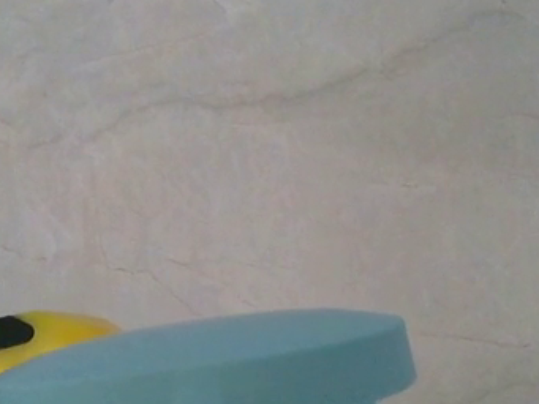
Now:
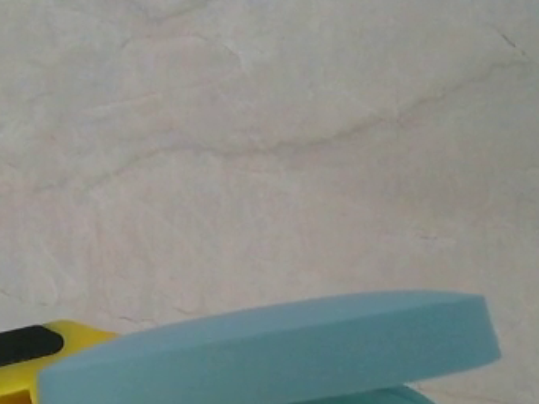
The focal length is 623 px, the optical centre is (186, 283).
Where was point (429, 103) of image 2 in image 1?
[411, 53]
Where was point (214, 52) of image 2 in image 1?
[201, 5]
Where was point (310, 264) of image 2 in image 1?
[297, 213]
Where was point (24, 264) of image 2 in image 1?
[22, 220]
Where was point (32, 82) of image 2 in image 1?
[22, 38]
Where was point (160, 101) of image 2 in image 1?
[149, 56]
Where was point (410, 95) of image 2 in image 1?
[393, 45]
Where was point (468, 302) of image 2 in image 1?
moved
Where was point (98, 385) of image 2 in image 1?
moved
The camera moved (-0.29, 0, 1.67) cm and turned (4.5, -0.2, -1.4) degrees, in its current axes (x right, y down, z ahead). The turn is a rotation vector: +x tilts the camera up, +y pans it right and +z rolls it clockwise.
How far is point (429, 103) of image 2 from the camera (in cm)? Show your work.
Match in image 1: (411, 53)
Lens distortion: small
Without the rotation = (411, 53) rotated by (-4.5, 0.2, 1.4) degrees = (413, 112)
Disparity in x = 413 − 429 = -16 px
Pixels from centre = 413 − 186 = 227 px
Depth = (focal length × move right − pixels from centre × move ahead) ÷ disparity = (623 × (-0.29) − 227 × 1.67) ÷ (-16) = (-180.67 − 379.09) ÷ (-16) = -559.76 ÷ (-16) = 35.0 cm
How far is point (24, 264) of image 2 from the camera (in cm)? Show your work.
Match in image 1: (22, 220)
Lens distortion: small
Without the rotation = (22, 220) rotated by (-4.5, 0.2, 1.4) degrees = (26, 265)
Disparity in x = 26 − 24 = 2 px, too small to triangulate
Estimated depth ≈ 46.3 cm
